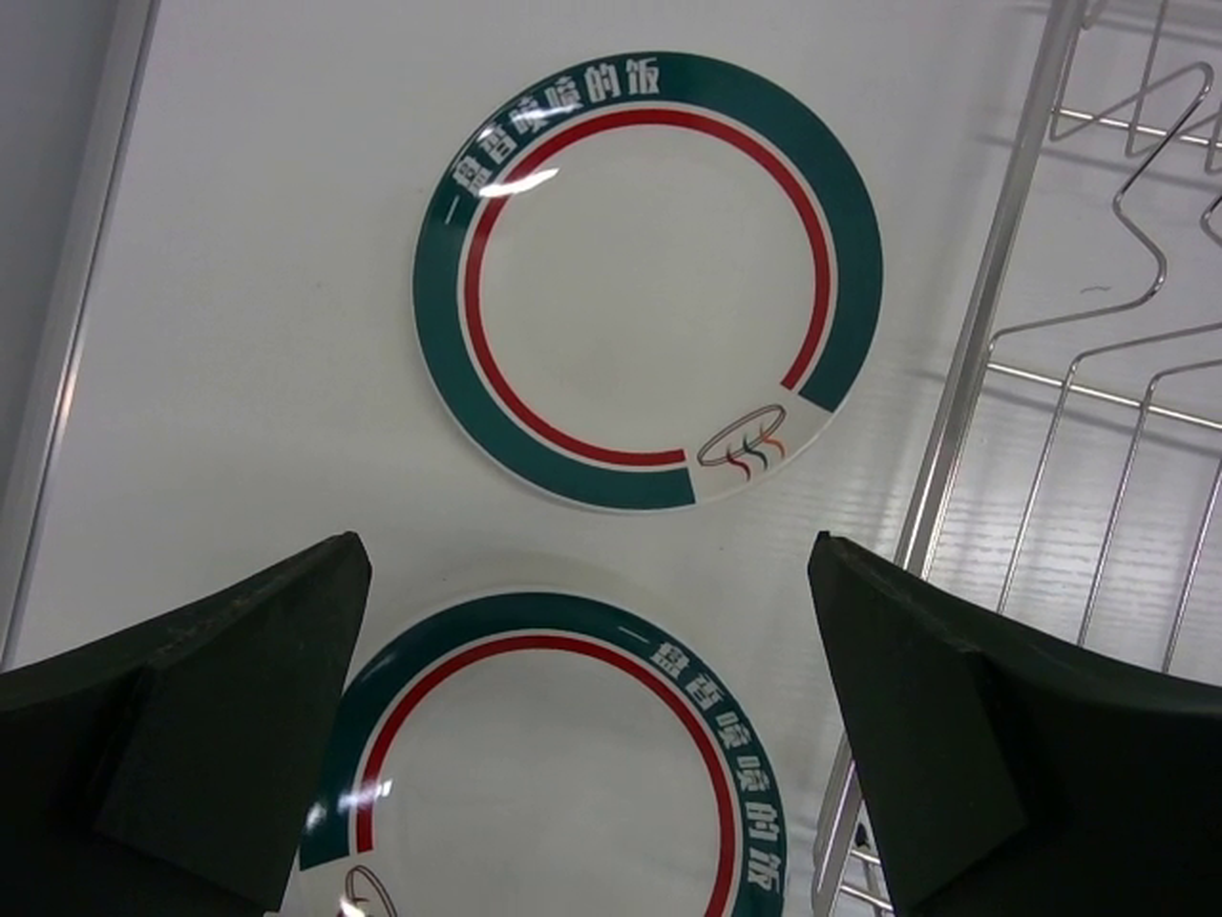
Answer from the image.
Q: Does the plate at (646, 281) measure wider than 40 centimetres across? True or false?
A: false
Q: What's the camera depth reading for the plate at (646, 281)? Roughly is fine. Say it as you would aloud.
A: thirty-three centimetres
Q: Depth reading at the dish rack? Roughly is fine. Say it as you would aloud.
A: thirty centimetres
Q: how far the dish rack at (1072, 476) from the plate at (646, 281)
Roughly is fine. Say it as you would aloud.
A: nineteen centimetres
